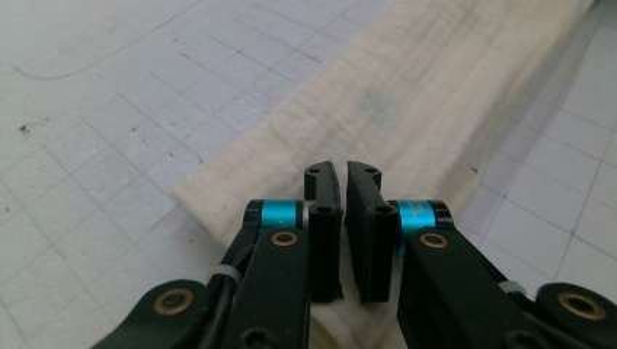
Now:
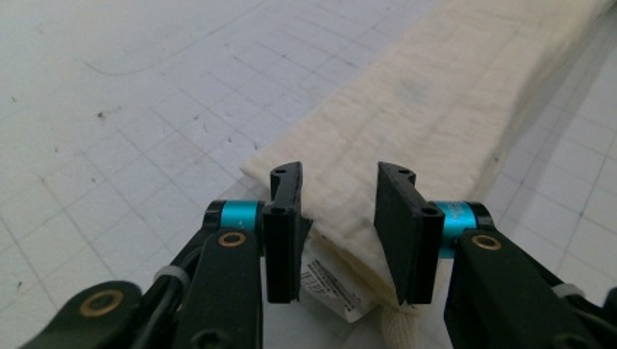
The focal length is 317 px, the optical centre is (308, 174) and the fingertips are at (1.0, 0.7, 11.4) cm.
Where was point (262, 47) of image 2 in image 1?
[215, 41]
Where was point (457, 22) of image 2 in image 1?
[434, 15]
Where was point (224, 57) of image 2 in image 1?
[172, 54]
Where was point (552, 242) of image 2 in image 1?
[539, 268]
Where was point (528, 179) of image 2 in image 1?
[513, 192]
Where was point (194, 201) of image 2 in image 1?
[124, 231]
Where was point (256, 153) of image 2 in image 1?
[190, 173]
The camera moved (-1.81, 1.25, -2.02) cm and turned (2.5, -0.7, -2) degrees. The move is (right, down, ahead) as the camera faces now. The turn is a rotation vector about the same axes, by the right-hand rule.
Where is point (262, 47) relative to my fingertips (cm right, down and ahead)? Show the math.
Same point in image 1: (215, 41)
Lens distortion: small
With the camera's turn undone = (215, 41) rotated by (-2.5, 0.7, 2) degrees = (225, 54)
Shift in x = 225 - 262 = -37 px
Pixels from centre = 225 - 308 = -83 px
Depth = (focal length * move right - pixels from centre * move ahead) / shift = (317 * (-1.81) - (-83) * (-2.02)) / (-37) = (-573.77 - 167.66) / (-37) = -741.43 / (-37) = 20.0 cm
Right of the camera = (x - centre x) * depth / focal length = (262 - 308) * 20.0 / 317 = -2.9 cm
Down from the camera = (y - centre y) * depth / focal length = (47 - 174) * 20.0 / 317 = -8.0 cm
Offset = (right, down, depth) - fingertips = (-2.9, -8.0, 20.0) - (1.0, 0.7, 11.4) = (-3.9, -8.7, 8.6) cm
Between the fingers? no
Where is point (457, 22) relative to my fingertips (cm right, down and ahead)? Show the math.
Same point in image 1: (434, 15)
Lens distortion: small
With the camera's turn undone = (434, 15) rotated by (-2.5, 0.7, 2) degrees = (441, 36)
Shift in x = 441 - 457 = -16 px
Pixels from centre = 441 - 308 = 133 px
Depth = (focal length * move right - pixels from centre * move ahead) / shift = (317 * (-1.81) - 133 * (-2.02)) / (-16) = (-573.77 - (-268.66)) / (-16) = -305.11 / (-16) = 19.1 cm
Right of the camera ~ 9.1 cm
Down from the camera ~ -9.3 cm
Offset = (right, down, depth) - fingertips = (9.1, -9.3, 19.1) - (1.0, 0.7, 11.4) = (8.1, -10.0, 7.7) cm
Between the fingers? no
